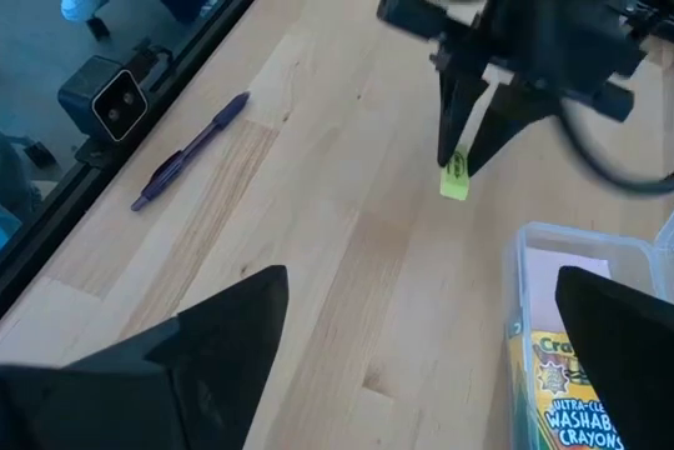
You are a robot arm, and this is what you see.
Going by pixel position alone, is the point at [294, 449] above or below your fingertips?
below
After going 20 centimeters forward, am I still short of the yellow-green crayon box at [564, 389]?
no
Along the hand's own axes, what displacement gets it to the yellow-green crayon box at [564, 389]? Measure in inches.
right by 4.7 inches, down by 5.7 inches, forward by 4.7 inches
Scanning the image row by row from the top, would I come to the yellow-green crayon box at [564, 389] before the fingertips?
no
